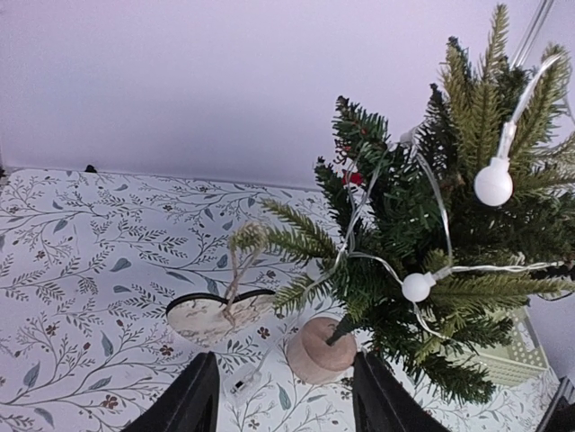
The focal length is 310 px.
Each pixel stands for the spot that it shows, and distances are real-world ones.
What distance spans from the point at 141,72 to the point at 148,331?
1.268 feet

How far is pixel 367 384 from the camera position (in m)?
0.078

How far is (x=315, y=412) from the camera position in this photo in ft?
1.019

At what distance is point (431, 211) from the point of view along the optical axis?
0.161 meters

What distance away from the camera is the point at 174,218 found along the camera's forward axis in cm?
47.2

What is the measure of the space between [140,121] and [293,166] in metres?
0.341

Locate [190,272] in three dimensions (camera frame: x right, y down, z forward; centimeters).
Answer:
(-13.1, 8.4, 40.6)

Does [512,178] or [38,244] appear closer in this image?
[512,178]

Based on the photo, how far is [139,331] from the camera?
310 mm

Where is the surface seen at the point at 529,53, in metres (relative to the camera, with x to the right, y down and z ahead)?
(0.746, -0.481, 0.638)

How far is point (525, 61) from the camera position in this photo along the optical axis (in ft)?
2.155

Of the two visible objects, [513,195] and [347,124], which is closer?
[513,195]

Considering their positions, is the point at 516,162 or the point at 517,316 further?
the point at 517,316

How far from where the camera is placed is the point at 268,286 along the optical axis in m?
0.441

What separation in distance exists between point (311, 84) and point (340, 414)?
547mm

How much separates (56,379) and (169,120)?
43.5 cm

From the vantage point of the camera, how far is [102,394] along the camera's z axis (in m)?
0.236

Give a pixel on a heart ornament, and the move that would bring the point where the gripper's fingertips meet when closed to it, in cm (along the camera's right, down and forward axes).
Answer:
[216, 315], offset (-4.4, 1.4, 9.2)
